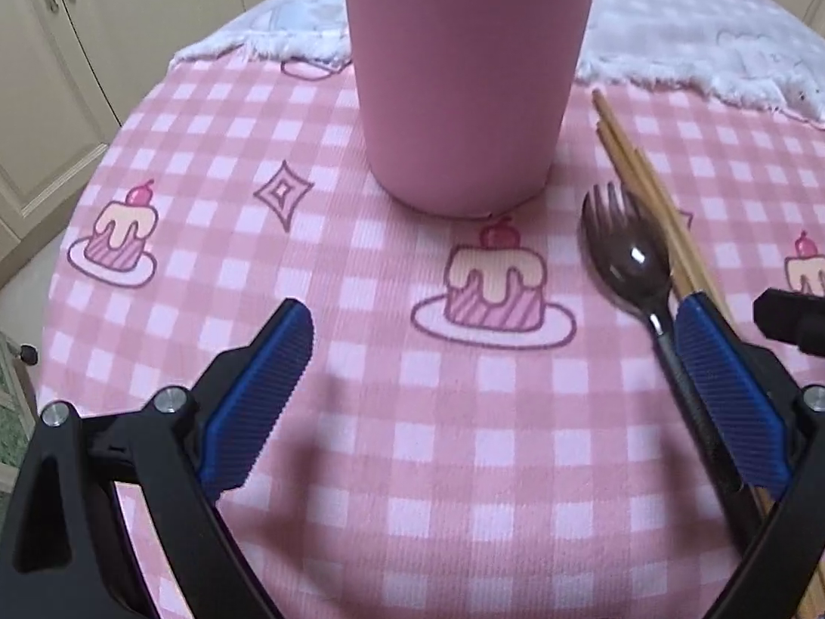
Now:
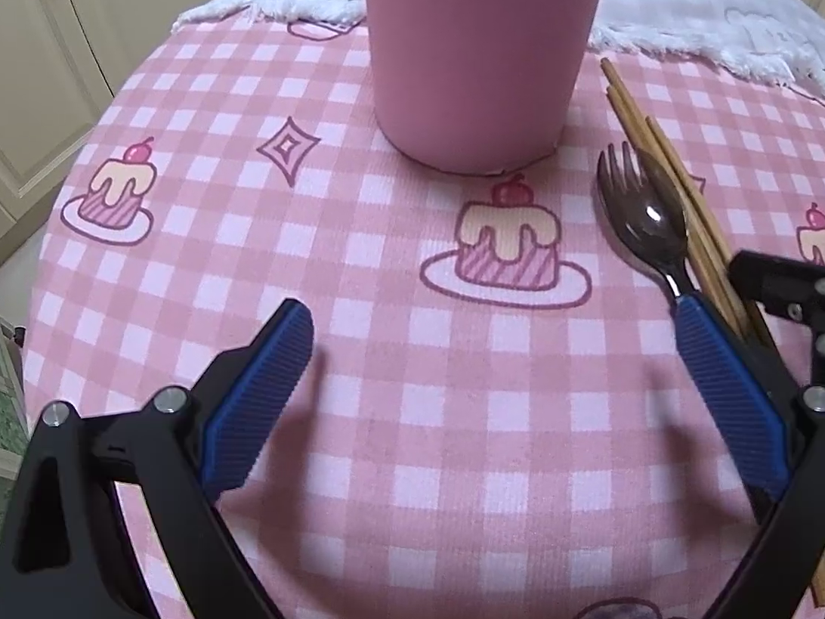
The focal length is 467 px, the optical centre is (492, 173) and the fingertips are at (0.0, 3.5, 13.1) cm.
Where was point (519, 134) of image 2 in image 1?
[505, 179]
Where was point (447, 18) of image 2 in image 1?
[429, 76]
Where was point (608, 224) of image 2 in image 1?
[593, 265]
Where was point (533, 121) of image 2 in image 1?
[517, 166]
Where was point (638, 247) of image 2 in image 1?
[621, 287]
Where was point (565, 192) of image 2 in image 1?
[551, 233]
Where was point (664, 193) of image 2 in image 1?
[650, 231]
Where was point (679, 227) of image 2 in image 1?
[664, 266]
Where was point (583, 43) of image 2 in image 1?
[567, 86]
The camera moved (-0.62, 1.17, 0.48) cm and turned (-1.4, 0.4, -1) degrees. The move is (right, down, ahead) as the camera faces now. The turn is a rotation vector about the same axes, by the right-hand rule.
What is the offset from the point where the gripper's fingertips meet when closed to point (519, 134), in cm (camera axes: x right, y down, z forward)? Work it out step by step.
Match in image 1: (505, 179)
Lens distortion: small
Without the rotation = (505, 179) rotated by (1.4, -0.4, 1) degrees = (502, 168)
Shift in y = 168 − 134 = 34 px
Pixels from centre = 168 − 173 = -5 px
Depth = (focal length × move down − pixels from centre × move ahead) ÷ shift = (467 × 1.17 − (-5) × 0.48) ÷ 34 = (546.39 − (-2.4)) ÷ 34 = 548.79 ÷ 34 = 16.1 cm
Right of the camera = (x − centre x) × depth ÷ focal length = (519 − 492) × 16.1 ÷ 467 = 0.9 cm
Down from the camera = (y − centre y) × depth ÷ focal length = (134 − 173) × 16.1 ÷ 467 = -1.3 cm
From the fingertips = (right, down, depth) − fingertips = (0.9, -1.3, 16.1) − (0.0, 3.5, 13.1) = (0.9, -4.8, 3.0) cm
Is that point where the fingertips would close? no
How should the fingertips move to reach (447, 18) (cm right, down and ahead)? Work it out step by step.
Match in image 1: (429, 76)
Lens distortion: too large to triangulate
Depth by eye ≈ 12.1 cm
Right of the camera ≈ -1.2 cm
Down from the camera ≈ -4.2 cm
From the fingertips = (right, down, depth) − fingertips = (-1.2, -4.2, 12.1) − (0.0, 3.5, 13.1) = (-1.2, -7.7, -1.0) cm
Is that point where the fingertips would close? no
